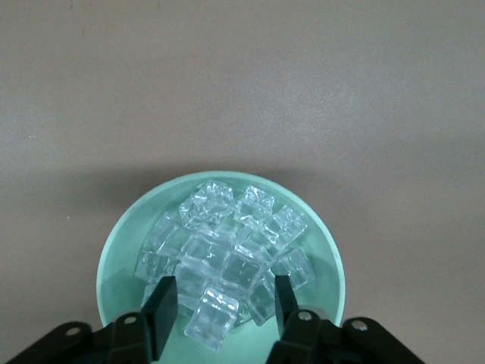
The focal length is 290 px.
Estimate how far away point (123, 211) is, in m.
0.208
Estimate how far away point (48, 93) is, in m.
0.199
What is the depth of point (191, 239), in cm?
18.0
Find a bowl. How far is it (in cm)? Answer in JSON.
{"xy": [248, 344], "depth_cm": 18.7}
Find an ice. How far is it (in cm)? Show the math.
Location: (214, 316)
Endpoints: (201, 343), (225, 296)
Size in the image = √((225 - 201)² + (343 - 296)²) = 53 px
Real size ≈ 3.3 cm
Depth = focal length × real size / size in the image = 290 × 3.3 / 53 = 18.1 cm
